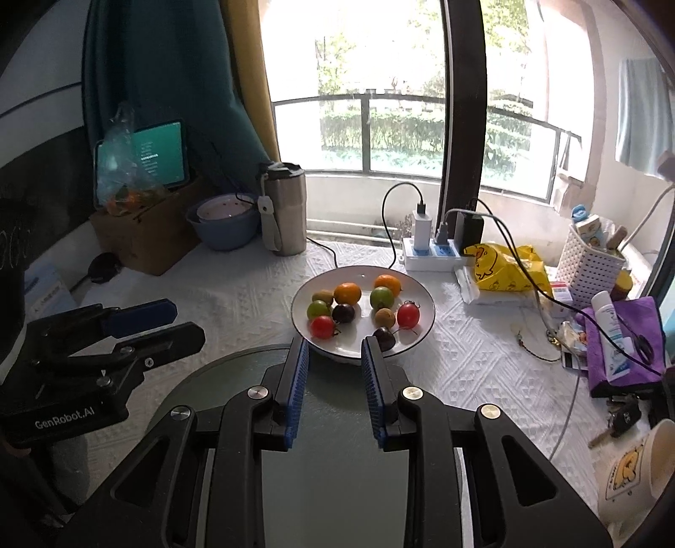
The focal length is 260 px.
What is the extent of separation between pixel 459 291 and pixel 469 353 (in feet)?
0.40

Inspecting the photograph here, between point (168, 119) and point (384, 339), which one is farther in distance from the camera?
point (168, 119)

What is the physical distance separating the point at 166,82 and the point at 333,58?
155.8 centimetres

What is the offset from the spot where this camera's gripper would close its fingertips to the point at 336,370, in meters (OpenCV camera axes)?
(0.001, 0.068, 0.143)

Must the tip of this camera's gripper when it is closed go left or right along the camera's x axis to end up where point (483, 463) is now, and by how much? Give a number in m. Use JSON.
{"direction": "right", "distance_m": 0.040}

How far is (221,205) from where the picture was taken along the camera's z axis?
0.53 m

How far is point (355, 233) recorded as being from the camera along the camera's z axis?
199.0cm

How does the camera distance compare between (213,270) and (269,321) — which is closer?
(269,321)

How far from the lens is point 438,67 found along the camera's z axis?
1229 millimetres

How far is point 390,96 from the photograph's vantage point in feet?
4.82

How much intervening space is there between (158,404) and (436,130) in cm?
200.1

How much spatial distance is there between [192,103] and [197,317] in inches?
19.12

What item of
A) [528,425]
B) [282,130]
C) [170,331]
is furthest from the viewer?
[282,130]

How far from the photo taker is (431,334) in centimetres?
30.5

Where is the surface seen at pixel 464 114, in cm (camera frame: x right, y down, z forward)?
(23.6, -29.0, 35.9)

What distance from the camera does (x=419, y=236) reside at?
1.363ft

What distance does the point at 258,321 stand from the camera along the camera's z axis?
0.34 metres

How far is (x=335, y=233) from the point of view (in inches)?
76.14

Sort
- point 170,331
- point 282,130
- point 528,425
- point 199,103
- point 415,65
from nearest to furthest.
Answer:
point 170,331 < point 528,425 < point 199,103 < point 415,65 < point 282,130

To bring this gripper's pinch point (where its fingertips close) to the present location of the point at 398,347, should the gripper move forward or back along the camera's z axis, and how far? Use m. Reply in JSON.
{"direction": "forward", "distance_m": 0.151}

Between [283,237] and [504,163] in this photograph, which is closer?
[283,237]

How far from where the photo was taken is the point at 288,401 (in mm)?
76

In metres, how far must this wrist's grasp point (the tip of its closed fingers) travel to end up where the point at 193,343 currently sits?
0.08

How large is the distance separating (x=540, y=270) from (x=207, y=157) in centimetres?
71.9

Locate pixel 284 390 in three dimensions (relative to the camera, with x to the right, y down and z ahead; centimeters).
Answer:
(-1.7, 3.9, 8.1)

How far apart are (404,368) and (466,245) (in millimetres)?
242

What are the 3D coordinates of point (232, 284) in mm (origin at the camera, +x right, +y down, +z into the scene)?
(-170, 14, 412)
